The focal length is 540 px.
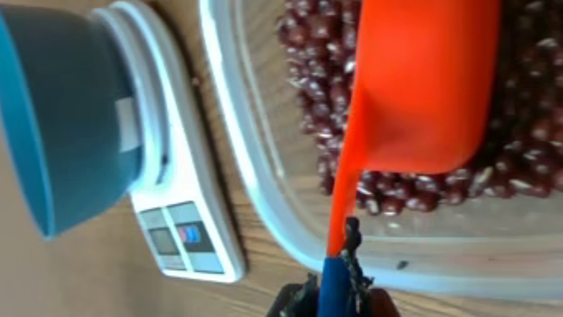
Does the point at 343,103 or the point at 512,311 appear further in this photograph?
the point at 512,311

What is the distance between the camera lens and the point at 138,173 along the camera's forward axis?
0.397m

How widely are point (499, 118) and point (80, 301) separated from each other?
982 mm

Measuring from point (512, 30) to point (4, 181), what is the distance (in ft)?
3.741

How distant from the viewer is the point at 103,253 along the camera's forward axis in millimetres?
762

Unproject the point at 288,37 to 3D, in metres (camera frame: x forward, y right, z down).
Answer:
(0.183, 0.003, -0.042)

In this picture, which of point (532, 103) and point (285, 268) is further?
point (285, 268)

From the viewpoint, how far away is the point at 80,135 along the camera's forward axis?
344mm

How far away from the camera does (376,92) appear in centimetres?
11.2

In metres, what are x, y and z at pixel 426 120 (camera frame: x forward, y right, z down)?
(0.113, 0.031, -0.008)

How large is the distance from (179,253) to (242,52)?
0.949 feet

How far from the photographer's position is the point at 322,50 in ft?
0.565

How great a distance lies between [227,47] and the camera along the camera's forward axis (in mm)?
181

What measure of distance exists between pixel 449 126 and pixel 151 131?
28.8 cm

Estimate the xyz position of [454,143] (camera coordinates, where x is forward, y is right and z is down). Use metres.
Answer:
(0.116, 0.039, -0.003)

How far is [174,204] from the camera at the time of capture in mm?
413

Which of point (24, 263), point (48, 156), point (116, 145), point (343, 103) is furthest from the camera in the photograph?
point (24, 263)

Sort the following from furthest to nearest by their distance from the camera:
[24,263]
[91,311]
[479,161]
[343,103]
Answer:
[24,263] → [91,311] → [343,103] → [479,161]

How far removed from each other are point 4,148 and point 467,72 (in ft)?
3.742

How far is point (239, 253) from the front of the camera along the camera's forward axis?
377mm

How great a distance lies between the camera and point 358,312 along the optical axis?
0.264ft

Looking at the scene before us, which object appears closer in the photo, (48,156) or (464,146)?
(464,146)

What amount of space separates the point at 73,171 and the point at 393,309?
0.301 m
